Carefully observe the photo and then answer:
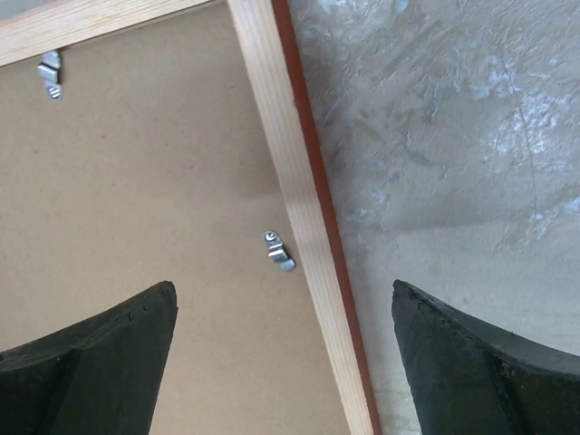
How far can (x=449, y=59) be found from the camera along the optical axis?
0.433ft

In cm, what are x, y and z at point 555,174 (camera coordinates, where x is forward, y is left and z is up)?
(14.2, -9.6, 1.6)

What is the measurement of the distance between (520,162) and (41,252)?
0.263 metres

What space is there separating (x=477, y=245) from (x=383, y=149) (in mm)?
58

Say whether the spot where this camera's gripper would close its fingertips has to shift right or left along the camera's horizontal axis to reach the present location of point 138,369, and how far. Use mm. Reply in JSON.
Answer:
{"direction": "left", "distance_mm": 40}

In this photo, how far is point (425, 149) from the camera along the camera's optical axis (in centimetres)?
15.0

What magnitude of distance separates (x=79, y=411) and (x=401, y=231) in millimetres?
134

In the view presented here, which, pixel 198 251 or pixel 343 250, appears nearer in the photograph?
pixel 343 250

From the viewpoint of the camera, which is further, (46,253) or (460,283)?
(46,253)

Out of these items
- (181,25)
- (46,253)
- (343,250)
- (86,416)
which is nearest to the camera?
(86,416)

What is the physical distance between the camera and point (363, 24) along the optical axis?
5.25 inches

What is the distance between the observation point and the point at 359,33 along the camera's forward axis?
0.135 metres

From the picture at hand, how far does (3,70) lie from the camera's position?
177 mm

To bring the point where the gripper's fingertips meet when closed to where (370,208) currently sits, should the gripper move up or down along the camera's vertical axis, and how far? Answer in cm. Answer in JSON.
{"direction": "up", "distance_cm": 3.2}

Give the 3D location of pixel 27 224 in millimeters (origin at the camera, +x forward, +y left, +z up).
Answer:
(233, 157, -4)

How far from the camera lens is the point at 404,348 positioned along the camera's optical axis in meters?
0.132

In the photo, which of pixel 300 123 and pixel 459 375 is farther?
pixel 300 123

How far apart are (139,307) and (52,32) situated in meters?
0.121

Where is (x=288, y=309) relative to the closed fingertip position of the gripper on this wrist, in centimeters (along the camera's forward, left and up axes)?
(6.6, -0.2, -2.2)

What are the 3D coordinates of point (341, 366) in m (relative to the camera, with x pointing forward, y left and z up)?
(0.199, -0.026, -0.076)

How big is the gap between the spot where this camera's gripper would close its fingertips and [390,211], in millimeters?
58

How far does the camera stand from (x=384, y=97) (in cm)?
14.4

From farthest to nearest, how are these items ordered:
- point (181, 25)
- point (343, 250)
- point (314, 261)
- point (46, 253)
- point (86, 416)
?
1. point (46, 253)
2. point (343, 250)
3. point (314, 261)
4. point (181, 25)
5. point (86, 416)

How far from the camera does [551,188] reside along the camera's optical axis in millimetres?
145

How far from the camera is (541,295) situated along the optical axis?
17.0 cm

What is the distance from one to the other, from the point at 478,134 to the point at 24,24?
0.601 feet

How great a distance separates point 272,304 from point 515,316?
0.118 meters
